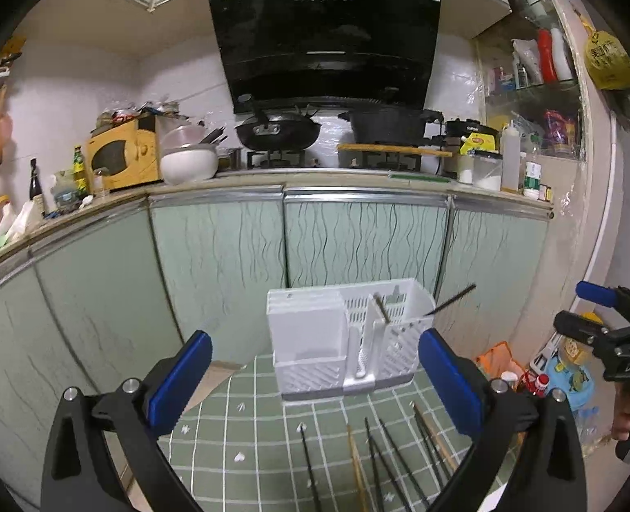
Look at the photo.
- Let me know the depth of the spot at pixel <167, 312>. Report lengths in centimetres.
- 79 cm
- For my depth test, please say which of the spot at pixel <260, 203> and the spot at pixel <120, 405> is the farther object.
- The spot at pixel <260, 203>
- What's the distance to the spot at pixel <365, 195> from the camera position in centimetres?
- 62 cm
- If you stretched a string from the spot at pixel <333, 219> straight to the spot at pixel <378, 278>, how long would it be in centimetres?
- 21 cm
- Please report the distance between the lens and the spot at pixel <333, 219>. Report lengths in centimetres.
- 65 cm
- Is the spot at pixel <378, 278> at less than 40 cm from the camera?
- No
- How far into the scene is the spot at pixel <406, 63>, counting from the camera in centimetres?
- 76 cm
- Determine the distance from the spot at pixel <120, 405> to the spot at pixel <167, 312>. Report lengths in centimetres.
- 89 cm
